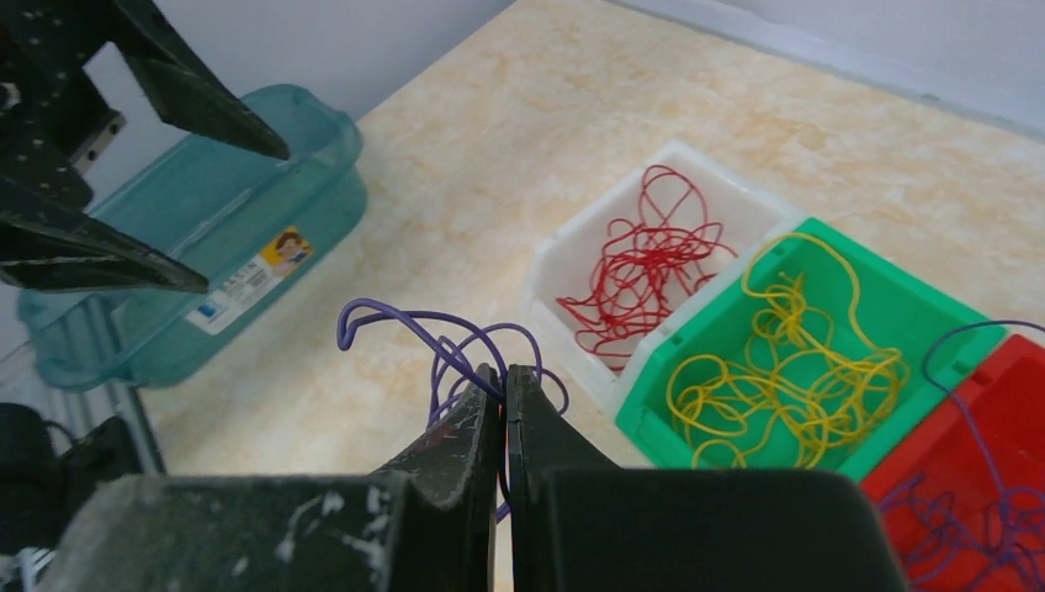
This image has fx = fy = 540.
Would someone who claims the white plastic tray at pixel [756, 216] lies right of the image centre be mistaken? no
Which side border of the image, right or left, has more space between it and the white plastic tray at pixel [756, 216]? left
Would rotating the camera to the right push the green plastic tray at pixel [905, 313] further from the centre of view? no
